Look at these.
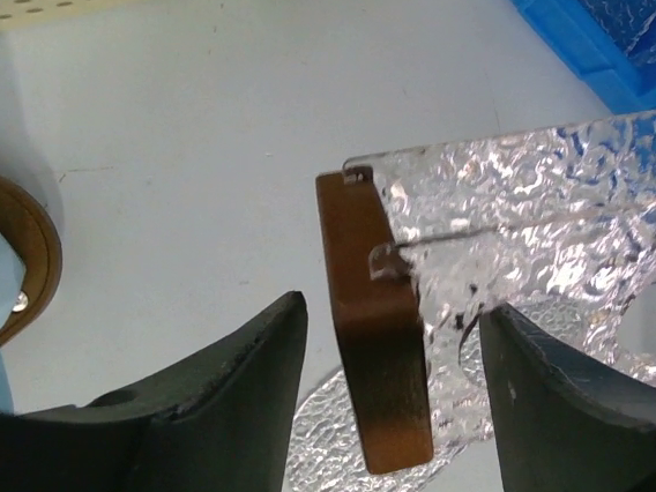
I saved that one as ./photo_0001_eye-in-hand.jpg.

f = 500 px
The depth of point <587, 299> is 12.3 cm.
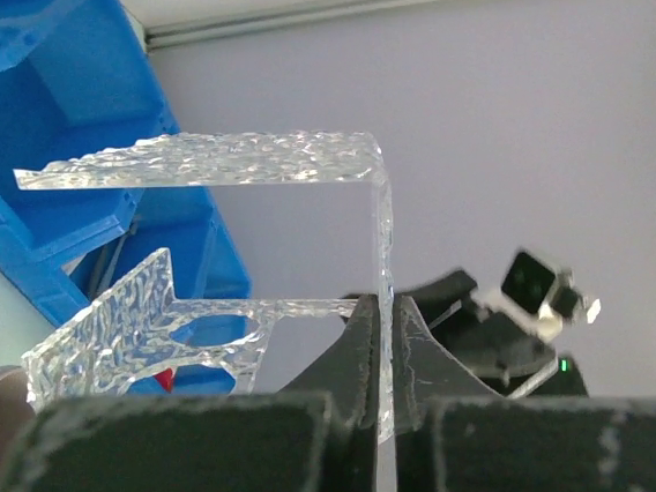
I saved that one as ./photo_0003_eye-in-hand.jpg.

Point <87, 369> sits 17.1 cm from the camera.
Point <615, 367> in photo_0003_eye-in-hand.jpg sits 76.3 cm from the camera.
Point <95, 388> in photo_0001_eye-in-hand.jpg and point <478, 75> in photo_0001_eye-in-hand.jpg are 33.4 cm apart.
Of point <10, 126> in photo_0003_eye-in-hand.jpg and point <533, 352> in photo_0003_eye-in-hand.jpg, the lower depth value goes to point <533, 352> in photo_0003_eye-in-hand.jpg.
